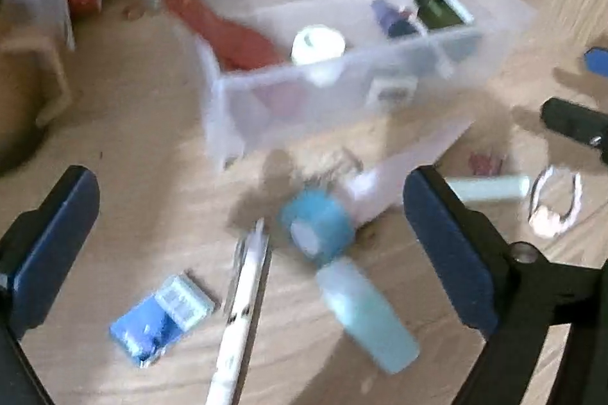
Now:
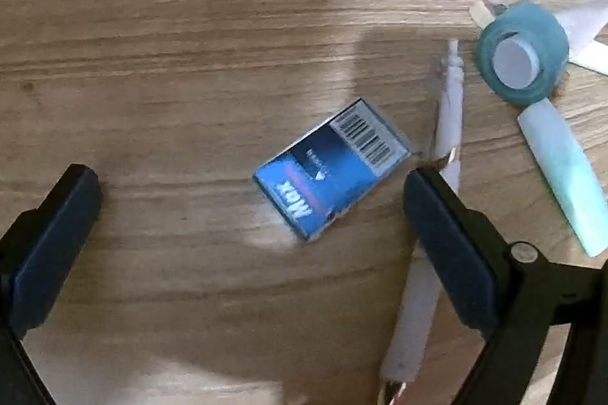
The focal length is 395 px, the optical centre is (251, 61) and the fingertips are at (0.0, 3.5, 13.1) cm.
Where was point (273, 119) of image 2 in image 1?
[122, 291]
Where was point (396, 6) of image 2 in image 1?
[219, 192]
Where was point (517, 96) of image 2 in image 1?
[313, 259]
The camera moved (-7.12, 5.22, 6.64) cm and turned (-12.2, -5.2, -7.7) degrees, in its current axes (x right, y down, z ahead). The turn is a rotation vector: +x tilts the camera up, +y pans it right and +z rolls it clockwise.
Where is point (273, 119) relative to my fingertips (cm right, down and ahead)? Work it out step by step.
Same point in image 1: (122, 291)
Lens distortion: too large to triangulate
Depth ≈ 13.5 cm
Right of the camera = (x − centre x) × depth ÷ focal length = (273 − 251) × 13.5 ÷ 395 = 0.8 cm
Down from the camera = (y − centre y) × depth ÷ focal length = (119 − 61) × 13.5 ÷ 395 = 2.0 cm
Offset = (right, down, depth) − fingertips = (0.8, 2.0, 13.5) − (0.0, 3.5, 13.1) = (0.8, -1.5, 0.4) cm
Would the fingertips close on that exact spot? maybe
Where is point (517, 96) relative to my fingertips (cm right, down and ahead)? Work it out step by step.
Same point in image 1: (313, 259)
Lens distortion: too large to triangulate
Depth ≈ 13.6 cm
Right of the camera ≈ 11.0 cm
Down from the camera ≈ 1.4 cm
Offset = (right, down, depth) − fingertips = (11.0, 1.4, 13.6) − (0.0, 3.5, 13.1) = (11.0, -2.1, 0.5) cm
Would the fingertips close on that exact spot? no
